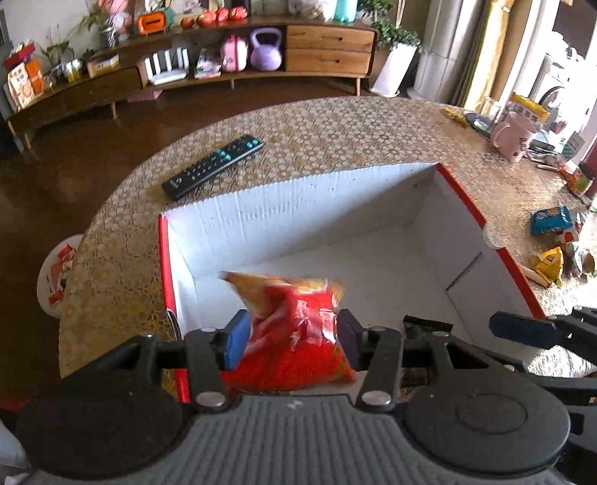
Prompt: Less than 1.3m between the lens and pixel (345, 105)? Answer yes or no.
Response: Yes

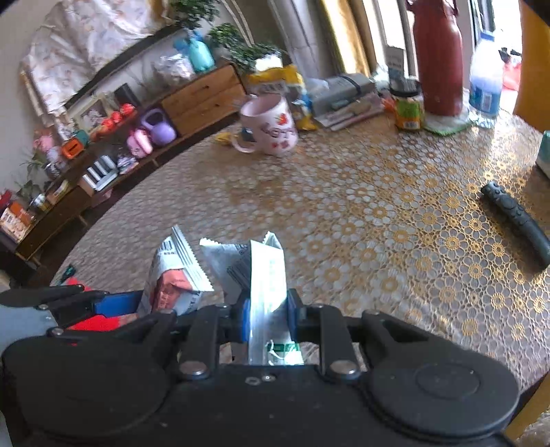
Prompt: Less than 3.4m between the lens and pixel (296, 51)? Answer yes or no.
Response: Yes

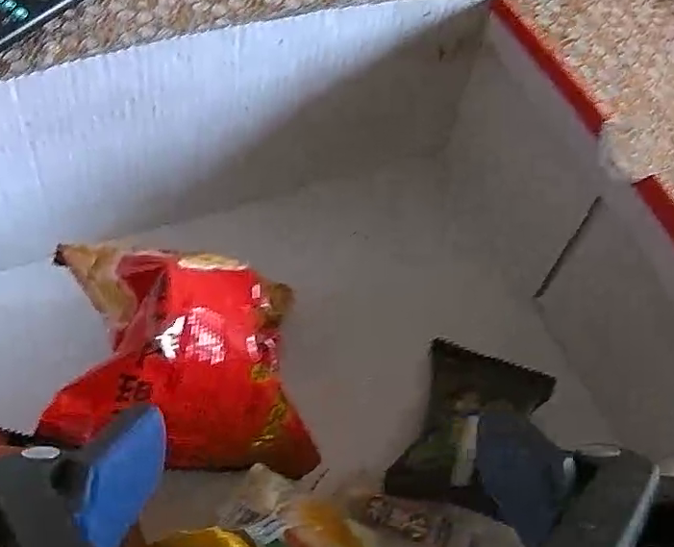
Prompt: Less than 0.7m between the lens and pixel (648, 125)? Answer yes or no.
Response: Yes

